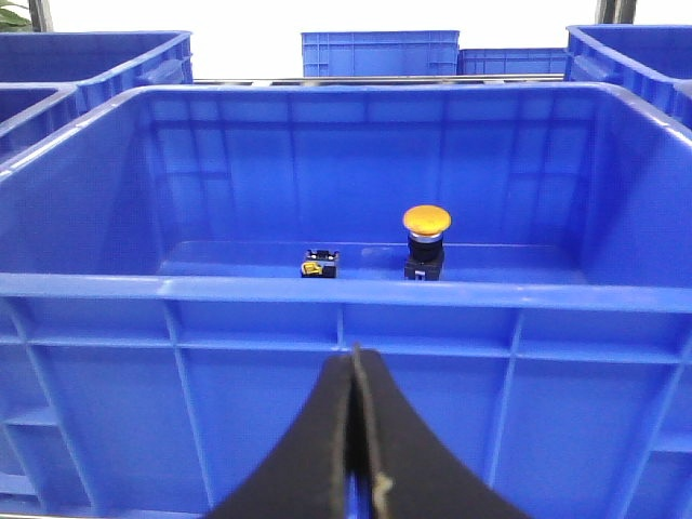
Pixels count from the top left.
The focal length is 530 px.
camera range to the spot at (398, 274): 504 mm
the spot at (105, 78) distance to camera: 534 mm
camera depth of the spot at (523, 223): 524 mm
the spot at (138, 130) z-depth: 481 mm
